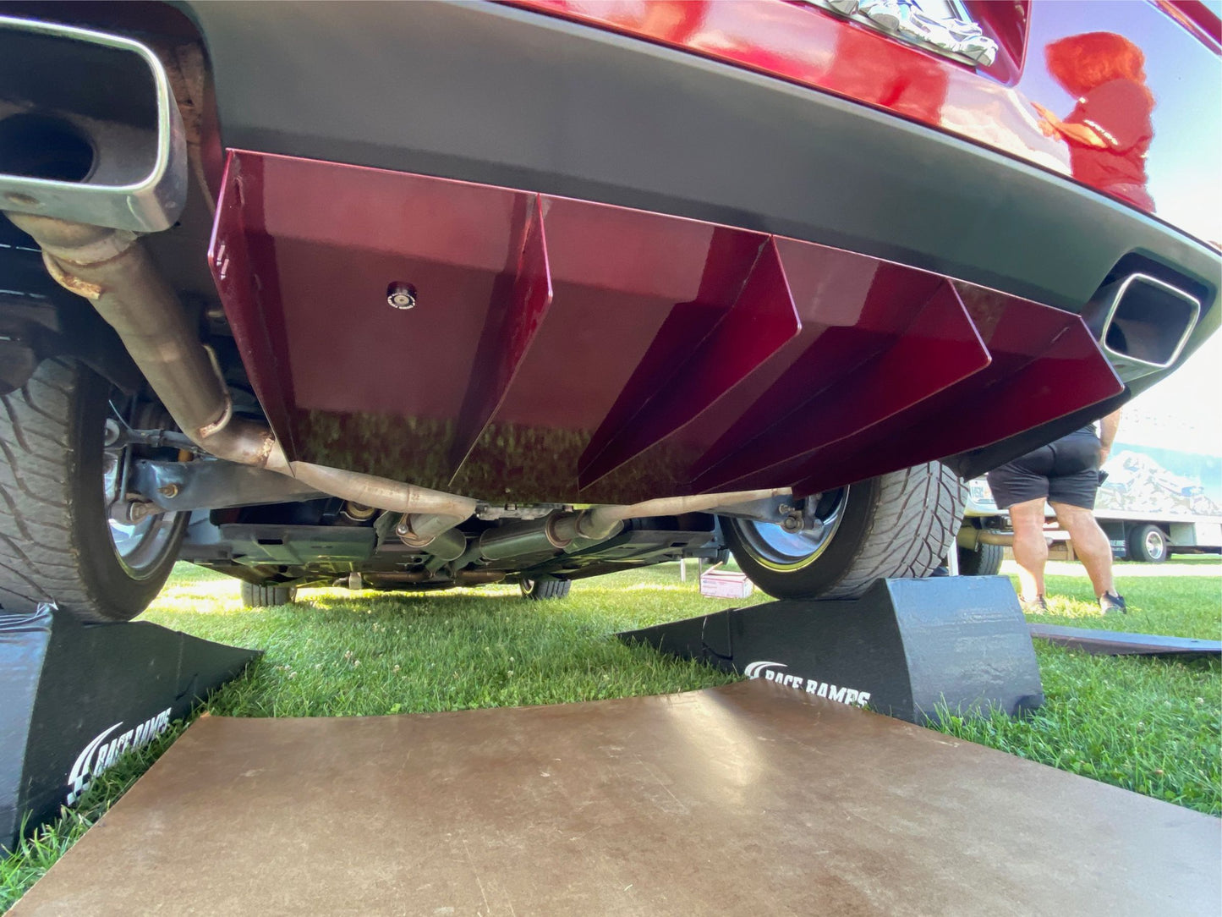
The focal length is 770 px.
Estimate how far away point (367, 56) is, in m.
0.78
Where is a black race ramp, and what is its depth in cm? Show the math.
Position in the image: (880, 645)
Edge pixels: (620, 634), (1034, 653)
Span in the image = √((1034 - 620)² + (653 - 634)²) = 414 px
Real span ≈ 87.4 cm
Distance = focal length × real span / span in the image = 770 × 87.4 / 414 = 162.6 cm
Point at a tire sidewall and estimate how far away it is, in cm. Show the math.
Position in the image: (93, 511)
Edge pixels: (76, 367), (125, 619)
Span in the image = √((125 - 76)² + (619 - 367)²) = 257 px
Real span ≈ 43.0 cm
Distance = focal length × real span / span in the image = 770 × 43.0 / 257 = 128.8 cm
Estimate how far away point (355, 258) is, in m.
0.87
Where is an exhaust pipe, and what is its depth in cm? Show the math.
Position in the image: (198, 370)
Edge pixels: (11, 213), (429, 540)
Span in the image = √((429 - 11)² + (540 - 213)²) = 531 px
Real span ≈ 66.6 cm
Distance = focal length × real span / span in the image = 770 × 66.6 / 531 = 96.6 cm
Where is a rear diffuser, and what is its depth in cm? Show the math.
Position in the image: (612, 340)
Edge pixels: (221, 297), (1114, 395)
Span in the image = √((1114 - 221)² + (395 - 297)²) = 898 px
Real span ≈ 119.9 cm
Distance = focal length × real span / span in the image = 770 × 119.9 / 898 = 102.8 cm
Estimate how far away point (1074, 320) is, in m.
1.13
